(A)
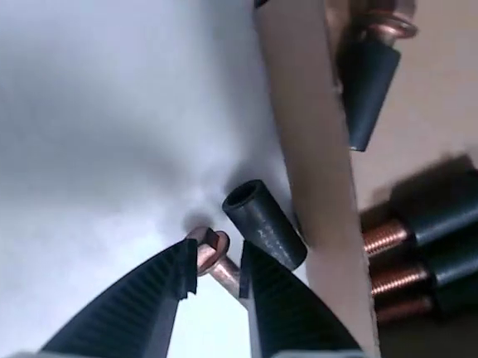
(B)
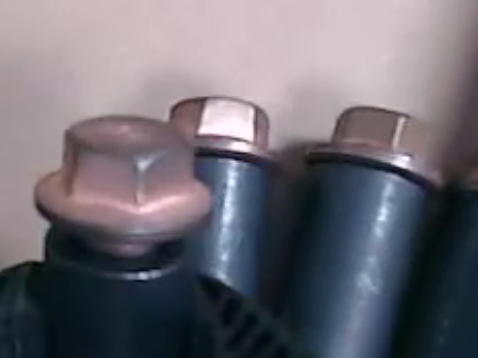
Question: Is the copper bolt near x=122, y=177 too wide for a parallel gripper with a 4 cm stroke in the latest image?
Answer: nope

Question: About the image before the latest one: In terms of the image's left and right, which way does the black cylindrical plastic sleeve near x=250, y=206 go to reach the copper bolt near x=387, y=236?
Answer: right

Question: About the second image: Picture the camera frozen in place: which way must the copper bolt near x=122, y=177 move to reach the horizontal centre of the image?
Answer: right

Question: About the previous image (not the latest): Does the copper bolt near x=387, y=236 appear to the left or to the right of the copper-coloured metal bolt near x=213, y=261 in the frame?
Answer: right

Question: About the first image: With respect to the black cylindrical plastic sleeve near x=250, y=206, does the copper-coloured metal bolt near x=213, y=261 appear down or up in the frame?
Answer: down

